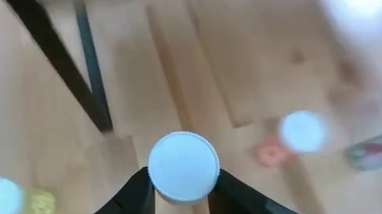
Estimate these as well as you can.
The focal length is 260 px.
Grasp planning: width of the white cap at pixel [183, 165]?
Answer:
~3 centimetres
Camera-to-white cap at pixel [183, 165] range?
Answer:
~10 centimetres
